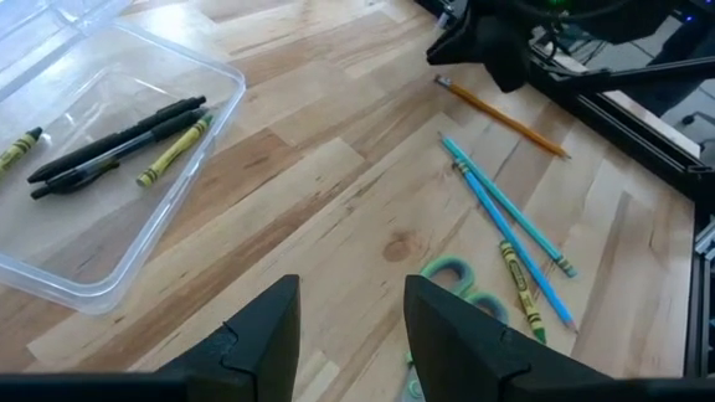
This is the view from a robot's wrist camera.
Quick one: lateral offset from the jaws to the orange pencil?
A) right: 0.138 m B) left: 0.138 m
A)

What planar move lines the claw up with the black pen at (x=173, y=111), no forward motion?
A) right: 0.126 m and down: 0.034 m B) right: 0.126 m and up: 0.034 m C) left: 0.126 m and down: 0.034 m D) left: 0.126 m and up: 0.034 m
D)

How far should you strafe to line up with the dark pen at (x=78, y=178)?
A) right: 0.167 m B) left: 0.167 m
B)

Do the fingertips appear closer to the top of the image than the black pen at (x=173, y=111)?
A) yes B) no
B)

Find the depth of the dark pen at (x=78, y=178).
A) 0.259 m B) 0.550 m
A)

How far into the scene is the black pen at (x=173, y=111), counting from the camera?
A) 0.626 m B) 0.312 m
B)

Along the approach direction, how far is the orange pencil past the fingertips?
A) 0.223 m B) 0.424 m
B)

